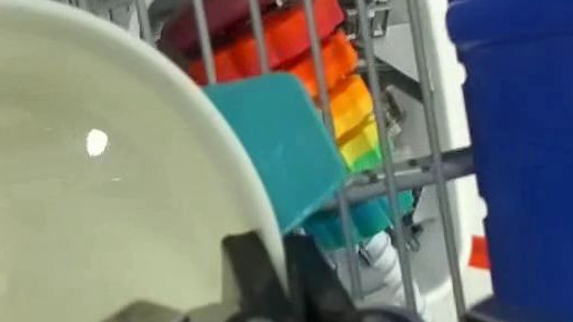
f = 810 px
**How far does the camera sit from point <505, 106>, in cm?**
Close to 29.8 centimeters.

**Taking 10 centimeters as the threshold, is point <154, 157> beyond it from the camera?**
Yes.

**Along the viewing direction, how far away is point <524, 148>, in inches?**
I'd estimate 11.6 inches.

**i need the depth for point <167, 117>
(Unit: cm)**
About 18.0 centimeters.

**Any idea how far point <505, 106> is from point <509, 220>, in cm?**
Somewhere around 4.1 centimeters.

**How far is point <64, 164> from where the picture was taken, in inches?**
7.5 inches.

